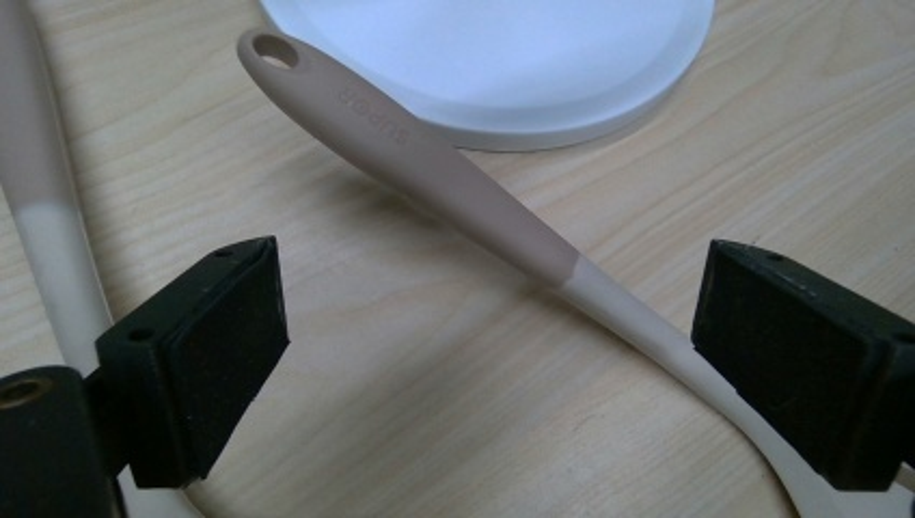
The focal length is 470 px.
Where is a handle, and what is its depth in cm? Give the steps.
Pixel: (329, 100)
Edge pixels: (386, 182), (426, 128)
Size in pixels = √((426 − 386)² + (182 − 128)²) = 67 px
Actual size ≈ 1.9 cm
Distance = focal length × actual size / size in pixels = 470 × 1.9 / 67 = 13.3 cm
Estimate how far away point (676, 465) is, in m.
0.152
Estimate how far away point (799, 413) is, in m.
0.074
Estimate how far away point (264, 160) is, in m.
0.171
